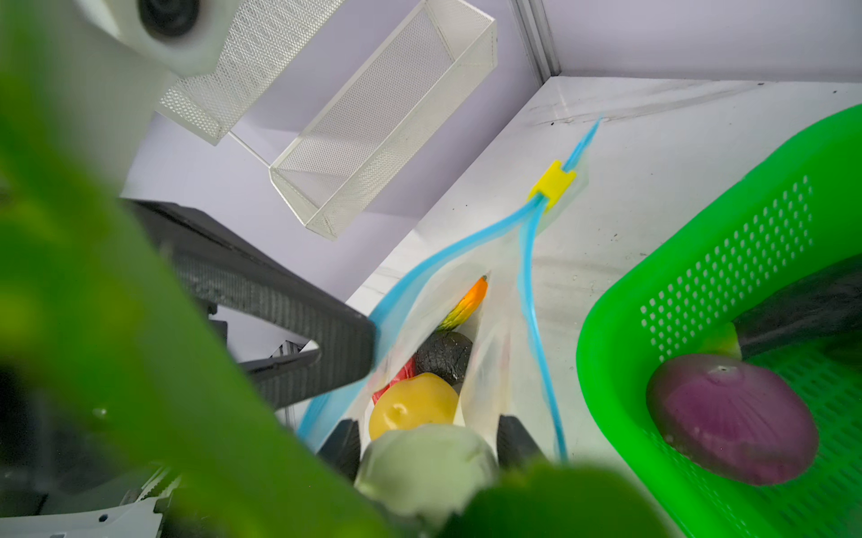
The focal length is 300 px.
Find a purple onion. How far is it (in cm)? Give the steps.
Position in the image: (728, 413)
Endpoints: (715, 473), (749, 364)
Span in the image = sqrt((749 - 715)^2 + (473 - 364)^2) = 114 px
Physical span ≈ 6.4 cm
Distance = focal length * physical span / span in the image = 300 * 6.4 / 114 = 16.8 cm
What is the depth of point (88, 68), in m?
0.08
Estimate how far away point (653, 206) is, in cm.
32.5
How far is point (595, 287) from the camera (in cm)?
31.7
